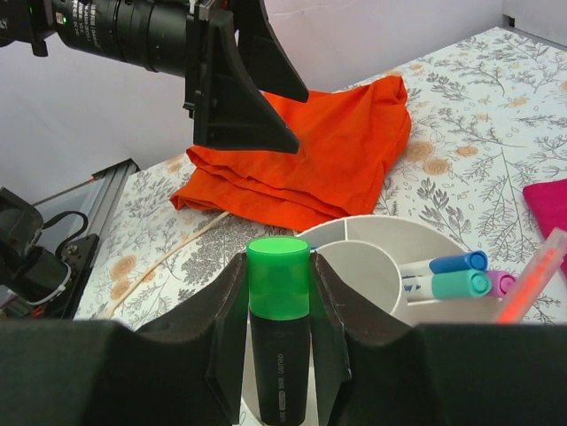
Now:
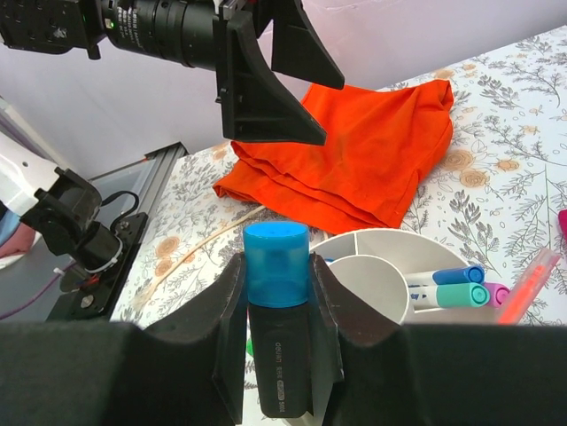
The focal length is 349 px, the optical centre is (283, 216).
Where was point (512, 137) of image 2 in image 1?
[467, 125]
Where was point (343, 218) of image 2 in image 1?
[312, 215]
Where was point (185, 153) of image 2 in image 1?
[137, 169]
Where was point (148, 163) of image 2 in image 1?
[96, 183]
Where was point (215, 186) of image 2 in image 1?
[173, 198]
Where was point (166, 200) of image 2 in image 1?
[118, 218]
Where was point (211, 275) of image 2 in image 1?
[175, 291]
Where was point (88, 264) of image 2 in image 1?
[30, 295]
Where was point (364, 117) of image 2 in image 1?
[323, 115]
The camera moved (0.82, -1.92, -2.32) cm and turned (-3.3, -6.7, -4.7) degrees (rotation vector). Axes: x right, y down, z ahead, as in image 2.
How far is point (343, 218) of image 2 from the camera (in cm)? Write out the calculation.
Match in image 1: (312, 215)
Lens distortion: small
With the camera's turn undone = (312, 215) rotated by (3.3, 6.7, 4.7) degrees = (355, 199)
Shift in y = 199 - 218 = -19 px
Pixels from centre = 199 - 216 = -17 px
Depth = (focal length * move down - pixels from centre * move ahead) / shift = (349 * (-1.92) - (-17) * (-2.32)) / (-19) = (-670.08 - 39.44) / (-19) = -709.52 / (-19) = 37.3 cm
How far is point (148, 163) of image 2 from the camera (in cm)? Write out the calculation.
Match in image 1: (96, 183)
Lens distortion: small
With the camera's turn undone = (96, 183) rotated by (3.3, 6.7, 4.7) degrees = (148, 152)
Shift in y = 152 - 163 = -11 px
Pixels from centre = 152 - 216 = -64 px
Depth = (focal length * move down - pixels from centre * move ahead) / shift = (349 * (-1.92) - (-64) * (-2.32)) / (-11) = (-670.08 - 148.48) / (-11) = -818.56 / (-11) = 74.4 cm
